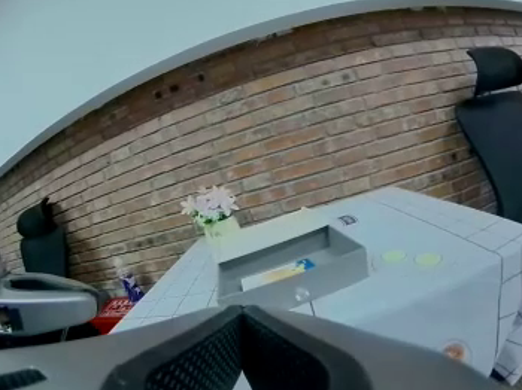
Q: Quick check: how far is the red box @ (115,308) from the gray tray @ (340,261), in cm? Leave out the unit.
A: 113.2
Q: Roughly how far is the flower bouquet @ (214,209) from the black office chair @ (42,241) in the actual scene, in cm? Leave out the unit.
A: 100.6
